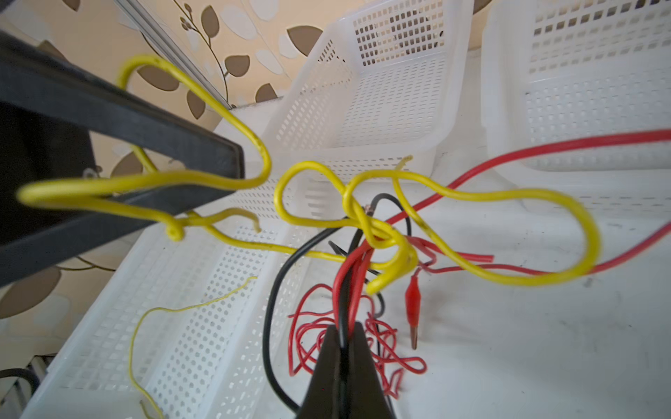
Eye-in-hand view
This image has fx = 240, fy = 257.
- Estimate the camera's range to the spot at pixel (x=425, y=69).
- It's about 0.429 metres away.
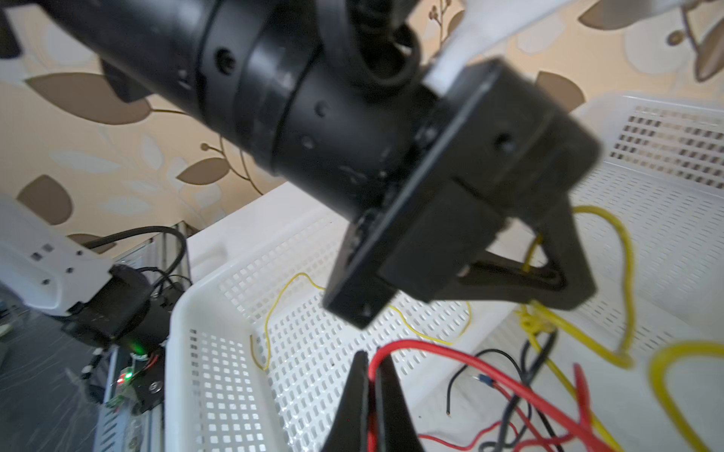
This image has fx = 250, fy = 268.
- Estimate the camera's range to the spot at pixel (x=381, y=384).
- It's about 0.074 metres away.
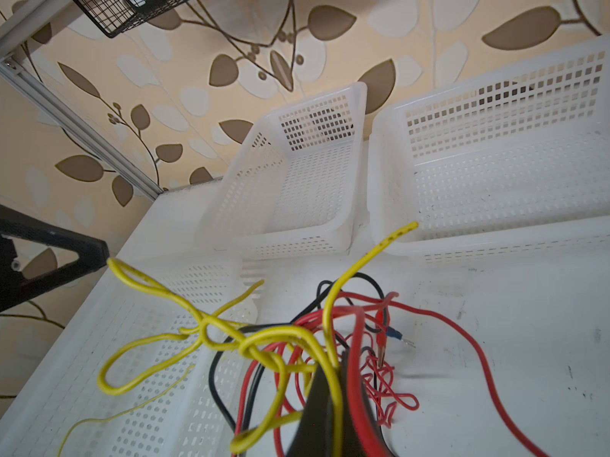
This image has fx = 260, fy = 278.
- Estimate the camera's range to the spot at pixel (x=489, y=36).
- It's about 0.387 metres away.
